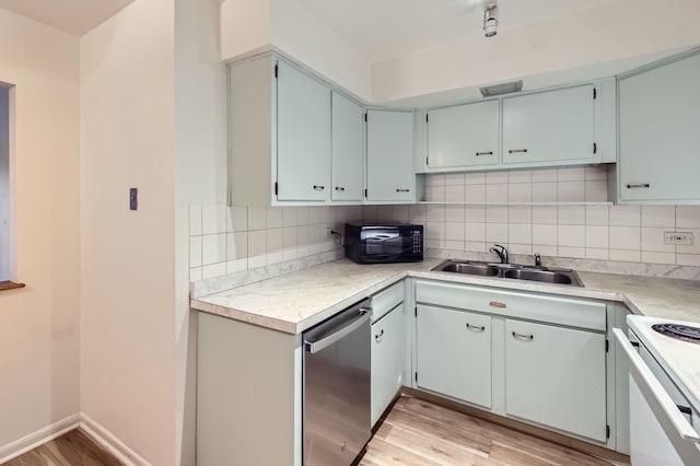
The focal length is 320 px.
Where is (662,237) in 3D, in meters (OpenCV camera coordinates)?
(1.97, 0.03, 2.03)

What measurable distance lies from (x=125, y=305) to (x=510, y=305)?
2.18m

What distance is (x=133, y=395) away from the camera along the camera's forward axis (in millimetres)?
1672

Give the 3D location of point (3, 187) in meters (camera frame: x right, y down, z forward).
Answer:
(-2.25, -0.30, 2.09)

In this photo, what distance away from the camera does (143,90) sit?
5.23 ft

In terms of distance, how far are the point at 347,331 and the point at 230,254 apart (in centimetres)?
77

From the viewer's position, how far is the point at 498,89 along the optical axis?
2.09 meters

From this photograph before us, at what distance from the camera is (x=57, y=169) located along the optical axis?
189 centimetres

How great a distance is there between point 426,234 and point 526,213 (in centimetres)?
79

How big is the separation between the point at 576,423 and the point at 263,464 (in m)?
1.67

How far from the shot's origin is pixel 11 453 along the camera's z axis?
1740mm

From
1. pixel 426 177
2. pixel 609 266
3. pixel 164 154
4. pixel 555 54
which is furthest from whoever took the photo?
pixel 426 177

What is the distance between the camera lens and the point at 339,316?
5.02 feet

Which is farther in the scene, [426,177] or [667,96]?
[426,177]

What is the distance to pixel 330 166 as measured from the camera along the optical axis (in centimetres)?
206

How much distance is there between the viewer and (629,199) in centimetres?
185

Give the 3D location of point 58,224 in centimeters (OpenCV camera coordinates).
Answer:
(-173, -5, 190)

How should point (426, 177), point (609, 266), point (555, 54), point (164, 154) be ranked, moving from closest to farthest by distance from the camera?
point (164, 154), point (555, 54), point (609, 266), point (426, 177)

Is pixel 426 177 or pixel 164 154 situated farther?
pixel 426 177

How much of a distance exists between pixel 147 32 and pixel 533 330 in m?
2.59

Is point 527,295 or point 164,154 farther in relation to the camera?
point 527,295

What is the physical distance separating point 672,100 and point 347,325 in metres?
2.05

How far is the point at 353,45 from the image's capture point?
2.12 metres
